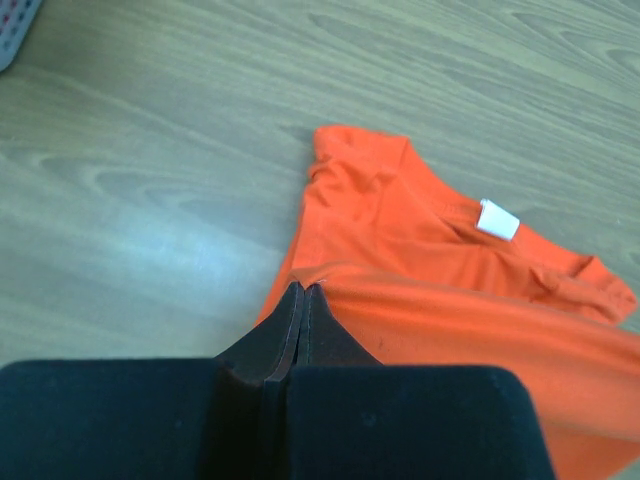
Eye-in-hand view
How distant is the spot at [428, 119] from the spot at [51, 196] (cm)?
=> It comes to 27.3 centimetres.
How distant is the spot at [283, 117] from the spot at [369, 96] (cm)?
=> It comes to 6.9 centimetres.
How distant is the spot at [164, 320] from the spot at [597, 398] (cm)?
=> It comes to 24.6 centimetres.
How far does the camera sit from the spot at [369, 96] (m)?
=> Depth: 0.298 metres.
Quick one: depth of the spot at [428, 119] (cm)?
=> Roughly 30.3 centimetres from the viewpoint.
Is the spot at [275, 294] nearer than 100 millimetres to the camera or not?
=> No.
